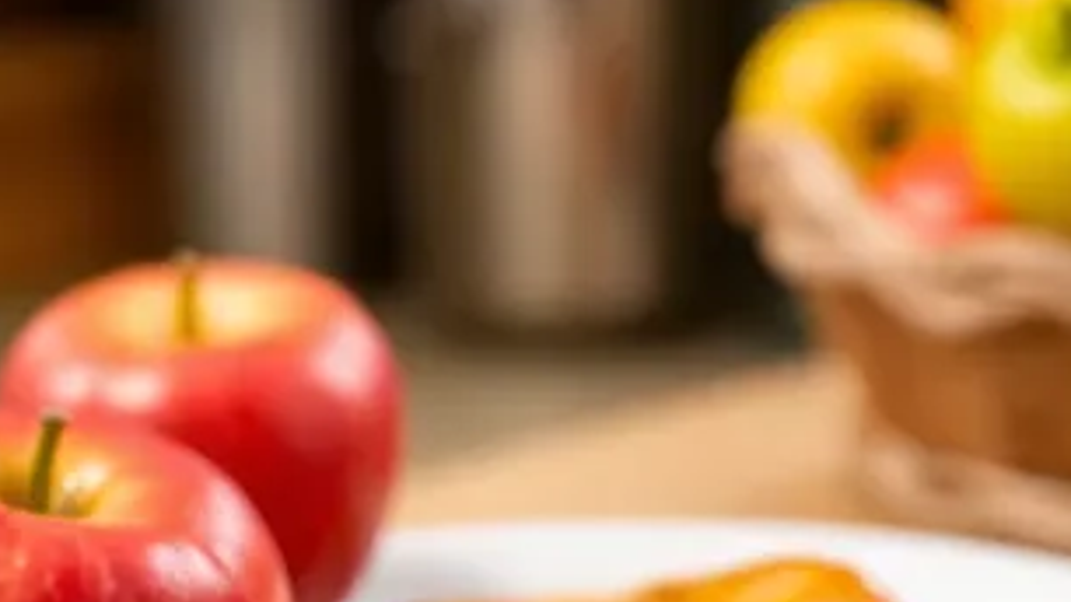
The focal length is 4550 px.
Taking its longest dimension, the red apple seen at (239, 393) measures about 0.08 m.
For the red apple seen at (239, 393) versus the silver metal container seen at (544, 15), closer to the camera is the red apple.
